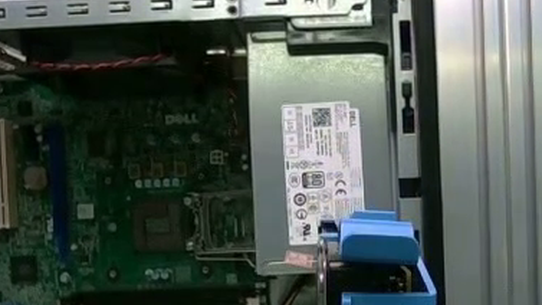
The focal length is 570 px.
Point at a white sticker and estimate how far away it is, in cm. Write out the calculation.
Position in the image: (324, 179)
Endpoints: (286, 175), (361, 170)
Size in pixels = √((361 − 286)² + (175 − 170)²) = 75 px
Physical size ≈ 4.1 cm
Distance = focal length × physical size / size in pixels = 570 × 4.1 / 75 = 31.2 cm
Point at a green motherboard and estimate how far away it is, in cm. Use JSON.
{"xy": [109, 245], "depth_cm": 45.4}
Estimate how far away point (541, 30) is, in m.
0.472
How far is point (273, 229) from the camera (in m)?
0.314
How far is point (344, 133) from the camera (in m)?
0.313
